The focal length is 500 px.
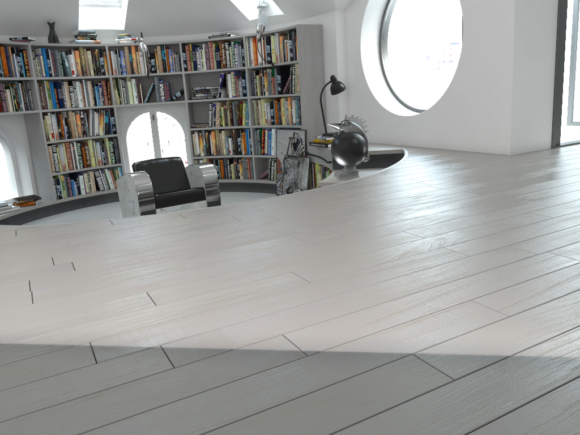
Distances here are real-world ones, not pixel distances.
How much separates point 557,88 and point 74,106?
5.43 m

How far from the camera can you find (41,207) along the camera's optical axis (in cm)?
606

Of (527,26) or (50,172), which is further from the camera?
(50,172)

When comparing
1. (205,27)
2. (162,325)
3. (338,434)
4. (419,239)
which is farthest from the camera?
(205,27)

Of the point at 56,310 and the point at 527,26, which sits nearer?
the point at 56,310

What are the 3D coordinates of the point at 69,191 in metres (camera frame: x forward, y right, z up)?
(6.39, -2.80, 0.14)

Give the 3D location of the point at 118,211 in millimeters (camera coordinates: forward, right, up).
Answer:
(6193, -2120, -112)

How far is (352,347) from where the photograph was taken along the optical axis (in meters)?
1.21

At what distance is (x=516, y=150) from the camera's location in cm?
411

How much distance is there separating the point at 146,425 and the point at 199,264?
937 mm

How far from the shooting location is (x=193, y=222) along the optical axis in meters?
2.53

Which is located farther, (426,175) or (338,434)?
(426,175)

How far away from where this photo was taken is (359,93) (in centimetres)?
570

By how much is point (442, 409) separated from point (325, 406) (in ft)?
0.73

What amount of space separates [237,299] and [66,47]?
232 inches

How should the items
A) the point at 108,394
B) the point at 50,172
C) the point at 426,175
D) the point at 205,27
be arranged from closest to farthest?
the point at 108,394 → the point at 426,175 → the point at 50,172 → the point at 205,27

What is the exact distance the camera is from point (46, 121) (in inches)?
240

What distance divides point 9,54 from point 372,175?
4545mm

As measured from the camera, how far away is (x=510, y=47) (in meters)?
3.92

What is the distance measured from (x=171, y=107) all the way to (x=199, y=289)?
5906 millimetres

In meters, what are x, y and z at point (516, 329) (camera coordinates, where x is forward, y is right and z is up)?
(1.25, 0.56, -0.32)

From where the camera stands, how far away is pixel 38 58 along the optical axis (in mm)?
5983

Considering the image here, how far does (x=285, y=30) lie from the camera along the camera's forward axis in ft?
19.7
